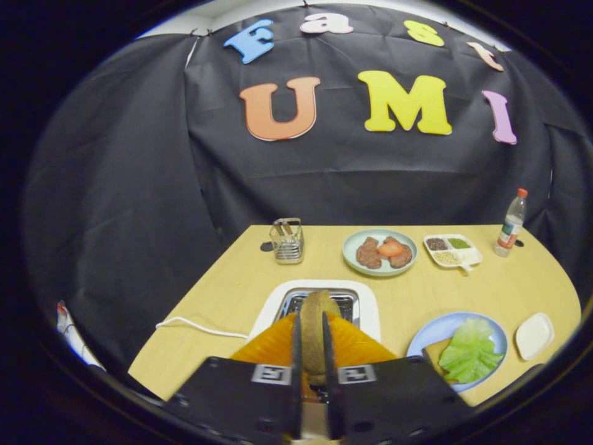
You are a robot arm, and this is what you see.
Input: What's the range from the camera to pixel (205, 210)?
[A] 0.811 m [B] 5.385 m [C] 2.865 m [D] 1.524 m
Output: A
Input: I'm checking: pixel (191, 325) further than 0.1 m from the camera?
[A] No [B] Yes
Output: B
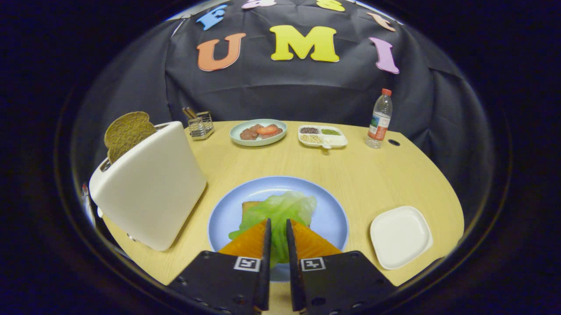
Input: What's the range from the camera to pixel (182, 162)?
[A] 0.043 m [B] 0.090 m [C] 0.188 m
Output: C
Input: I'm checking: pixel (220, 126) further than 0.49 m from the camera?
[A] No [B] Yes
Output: B
